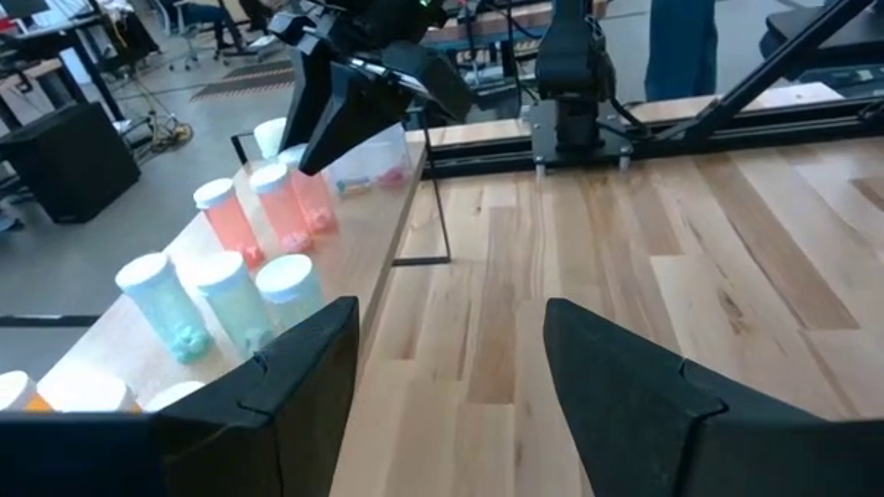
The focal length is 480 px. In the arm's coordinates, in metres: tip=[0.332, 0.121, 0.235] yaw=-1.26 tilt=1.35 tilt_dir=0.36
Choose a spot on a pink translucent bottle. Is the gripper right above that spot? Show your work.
Pink translucent bottle: at (270, 182)
Going straight down, the gripper lands: below the picture
Error right in the picture: about -0.116 m
Error up in the picture: about 0.197 m
Picture right, in the arm's axes = (cos(yaw), sin(yaw)) = (cos(-1.26), sin(-1.26)) = (0.306, -0.952)
Picture up, in the arm's axes = (-sin(yaw), cos(yaw)) = (0.952, 0.306)
Move = error right * picture right + error up * picture up = -0.116 * (0.306, -0.952) + 0.197 * (0.952, 0.306) = (0.152, 0.171) m
Target = tip + move = (0.332, 0.121) + (0.152, 0.171) = (0.484, 0.292) m
Distance to move = sqrt(0.152^2 + 0.171^2) = 0.229 m
Lined up (within 0.02 m)? 0.229 >= 0.02, so no
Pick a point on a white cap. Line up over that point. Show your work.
White cap: at (286, 271)
Going straight down, the gripper lands: below the picture
Error right in the picture: about -0.082 m
Error up in the picture: about 0.095 m
Picture right, in the arm's axes = (cos(yaw), sin(yaw)) = (cos(-1.26), sin(-1.26)) = (0.306, -0.952)
Picture up, in the arm's axes = (-sin(yaw), cos(yaw)) = (0.952, 0.306)
Move = error right * picture right + error up * picture up = -0.082 * (0.306, -0.952) + 0.095 * (0.952, 0.306) = (0.065, 0.107) m
Target = tip + move = (0.332, 0.121) + (0.065, 0.107) = (0.397, 0.228) m
Distance to move = sqrt(0.065^2 + 0.107^2) = 0.125 m
Lined up before the move (within 0.02 m)? 0.125 >= 0.02, so no
